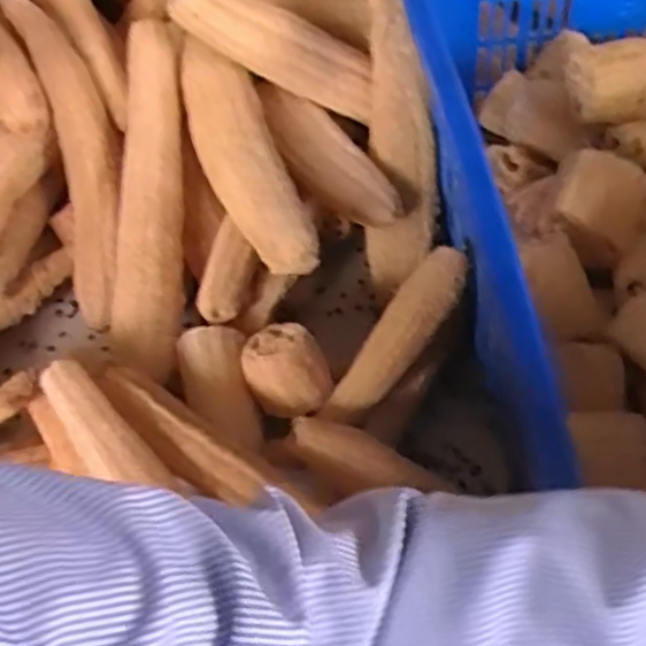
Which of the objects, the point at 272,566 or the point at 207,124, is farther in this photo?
the point at 207,124

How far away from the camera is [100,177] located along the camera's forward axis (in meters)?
1.14

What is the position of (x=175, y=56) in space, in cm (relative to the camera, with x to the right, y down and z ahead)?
(-19.6, -35.2, 108.5)

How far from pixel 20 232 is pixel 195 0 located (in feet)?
1.30

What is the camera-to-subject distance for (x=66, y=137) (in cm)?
113.3

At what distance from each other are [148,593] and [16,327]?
98.8 cm

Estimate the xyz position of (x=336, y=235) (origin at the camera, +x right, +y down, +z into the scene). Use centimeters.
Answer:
(2.0, -12.6, 117.6)

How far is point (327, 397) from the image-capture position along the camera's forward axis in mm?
943

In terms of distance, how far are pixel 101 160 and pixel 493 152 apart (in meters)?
0.54

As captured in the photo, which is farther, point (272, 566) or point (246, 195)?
point (246, 195)

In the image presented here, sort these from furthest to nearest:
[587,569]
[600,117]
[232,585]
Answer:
[600,117] > [587,569] > [232,585]

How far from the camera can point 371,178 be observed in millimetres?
1049

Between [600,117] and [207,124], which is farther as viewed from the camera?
[207,124]

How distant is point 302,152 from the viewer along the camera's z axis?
1.07m

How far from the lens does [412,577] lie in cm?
27.9

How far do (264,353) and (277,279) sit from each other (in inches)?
4.90

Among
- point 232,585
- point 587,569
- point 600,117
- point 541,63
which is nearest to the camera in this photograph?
point 232,585

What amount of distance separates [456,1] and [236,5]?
272 mm

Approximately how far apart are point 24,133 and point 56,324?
10.60 inches

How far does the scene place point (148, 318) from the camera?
0.97m

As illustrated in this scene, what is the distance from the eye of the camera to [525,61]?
1107mm

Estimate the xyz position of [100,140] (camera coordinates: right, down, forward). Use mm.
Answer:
(-303, -247, 1113)

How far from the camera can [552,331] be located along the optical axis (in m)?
0.78
